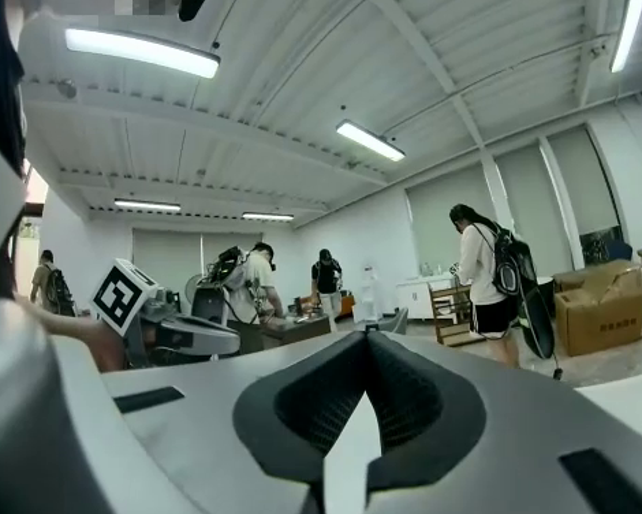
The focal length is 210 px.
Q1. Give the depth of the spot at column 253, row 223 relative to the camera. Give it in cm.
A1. I'd estimate 584.5 cm.

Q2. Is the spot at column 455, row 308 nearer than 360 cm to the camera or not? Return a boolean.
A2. true

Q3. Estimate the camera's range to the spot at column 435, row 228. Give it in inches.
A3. Looks like 140.1 in.

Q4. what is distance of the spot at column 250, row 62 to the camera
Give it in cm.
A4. Estimated at 140.0 cm.

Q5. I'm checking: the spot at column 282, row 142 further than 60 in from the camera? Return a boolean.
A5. true

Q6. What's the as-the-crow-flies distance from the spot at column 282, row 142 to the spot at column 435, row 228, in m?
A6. 3.093 m or so.

